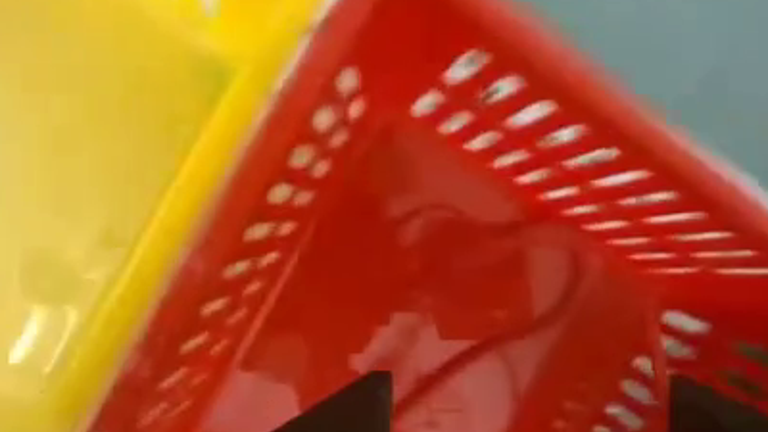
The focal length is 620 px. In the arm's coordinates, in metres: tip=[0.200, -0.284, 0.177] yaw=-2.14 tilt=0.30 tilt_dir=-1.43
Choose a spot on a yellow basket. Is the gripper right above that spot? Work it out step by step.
Yellow basket: pixel (79, 58)
Spot straight below the gripper: (473, 330)
Error right in the image ≈ -0.083 m
Error up in the image ≈ 0.061 m
Image right, in the arm's axes = (cos(yaw), sin(yaw)) = (cos(-2.14), sin(-2.14)) = (-0.539, -0.842)
Image up, in the arm's axes = (-sin(yaw), cos(yaw)) = (0.842, -0.539)
Move = error right × image right + error up × image up = -0.083 × (-0.539, -0.842) + 0.061 × (0.842, -0.539) = (0.096, 0.037) m
Target = tip + move = (0.200, -0.284) + (0.096, 0.037) = (0.296, -0.247) m
Distance to move = √(0.096² + 0.037²) = 0.103 m
Lined up (within 0.02 m)? 0.103 ≥ 0.02, so no
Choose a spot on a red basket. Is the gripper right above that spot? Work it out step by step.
Red basket: pixel (475, 237)
Spot straight below the gripper: (473, 330)
Error right in the image ≈ -0.001 m
Error up in the image ≈ 0.023 m
Image right, in the arm's axes = (cos(yaw), sin(yaw)) = (cos(-2.14), sin(-2.14)) = (-0.539, -0.842)
Image up, in the arm's axes = (-sin(yaw), cos(yaw)) = (0.842, -0.539)
Move = error right × image right + error up × image up = -0.001 × (-0.539, -0.842) + 0.023 × (0.842, -0.539) = (0.020, -0.012) m
Target = tip + move = (0.200, -0.284) + (0.020, -0.012) = (0.220, -0.296) m
Distance to move = √(0.020² + (-0.012)²) = 0.023 m
Lined up (within 0.02 m)? 0.023 ≥ 0.02, so no
